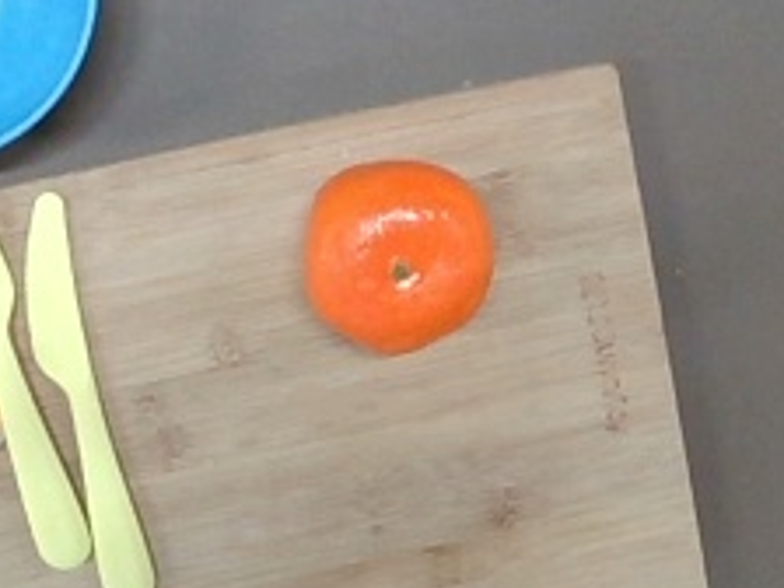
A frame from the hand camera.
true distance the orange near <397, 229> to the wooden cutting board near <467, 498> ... 13.6 cm
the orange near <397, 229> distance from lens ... 50.0 cm
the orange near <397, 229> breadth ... 6.9 cm
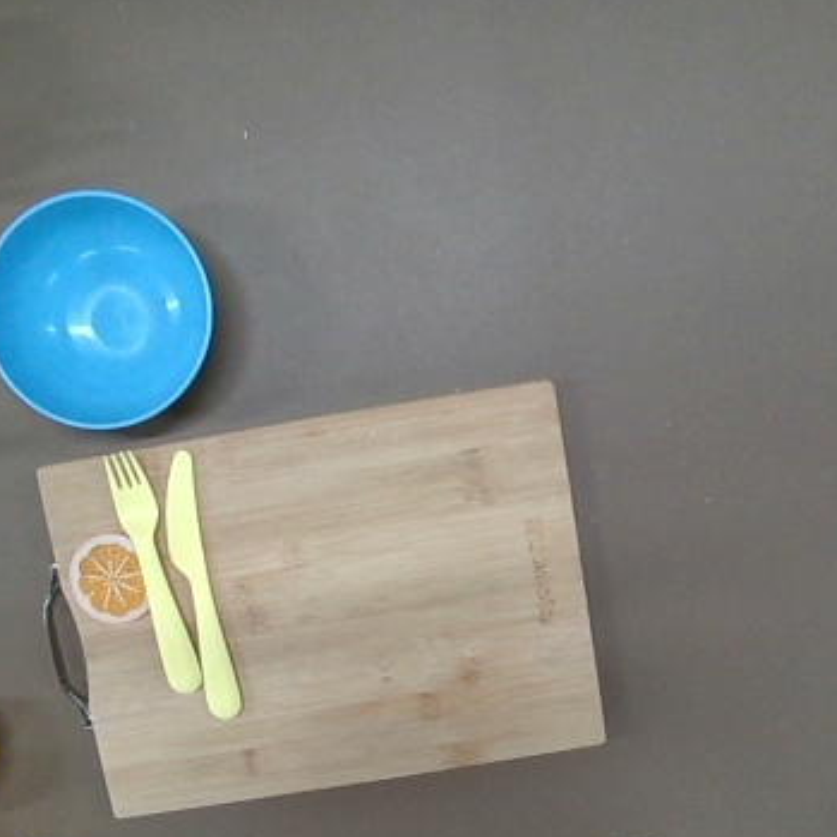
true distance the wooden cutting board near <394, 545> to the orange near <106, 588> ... 18.5 cm
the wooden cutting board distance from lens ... 58.7 cm
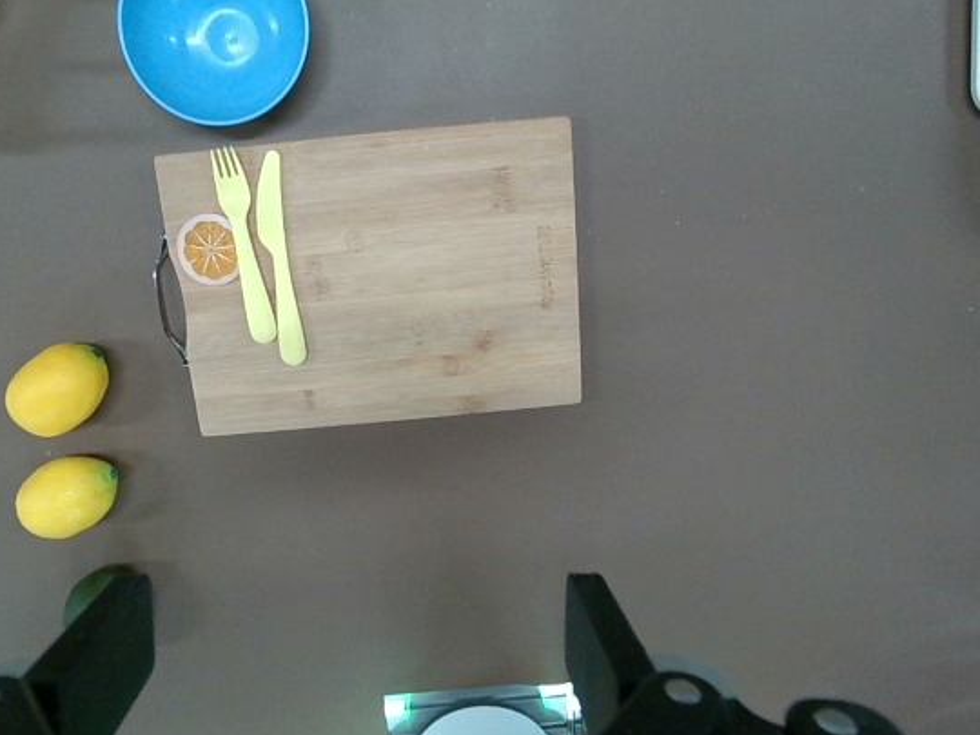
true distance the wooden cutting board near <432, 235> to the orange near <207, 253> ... 18.1 cm
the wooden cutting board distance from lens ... 56.7 cm
